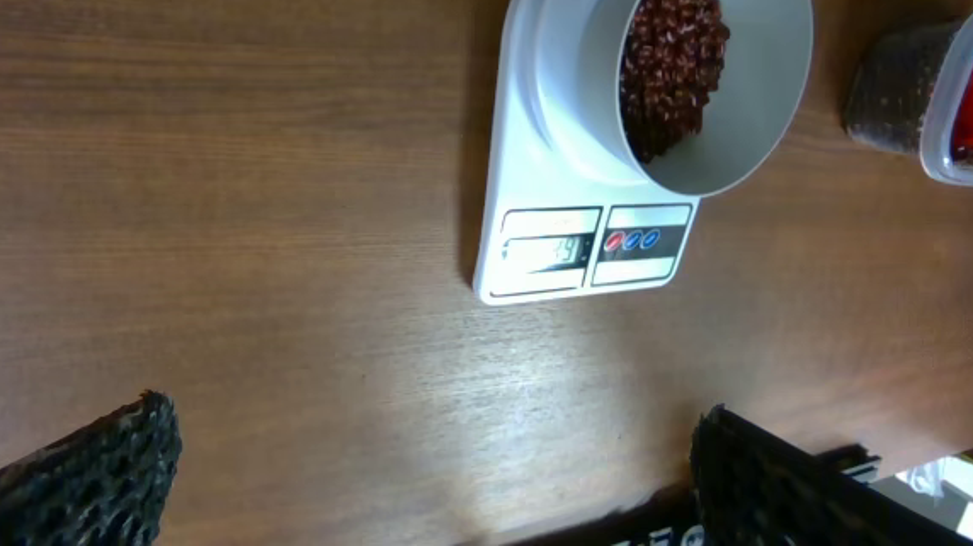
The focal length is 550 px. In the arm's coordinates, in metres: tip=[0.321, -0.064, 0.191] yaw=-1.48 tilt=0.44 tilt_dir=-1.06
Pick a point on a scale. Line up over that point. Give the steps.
Scale: pixel (586, 225)
Where the gripper would land: (283, 200)
Gap right in the picture ≈ 0.172 m
Gap up in the picture ≈ -0.024 m
Picture right, in the arm's axes = (cos(yaw), sin(yaw)) = (cos(-1.48), sin(-1.48)) = (0.091, -0.996)
Picture up, in the arm's axes = (-sin(yaw), cos(yaw)) = (0.996, 0.091)
Move = gap right × picture right + gap up × picture up = 0.172 × (0.091, -0.996) + (-0.024) × (0.996, 0.091) = (-0.008, -0.173) m
Target = tip + move = (0.321, -0.064) + (-0.008, -0.173) = (0.313, -0.237) m
Length of the move = √((-0.008)² + (-0.173)²) = 0.173 m
Lined up before moving (within 0.02 m)? 0.173 ≥ 0.02, so no
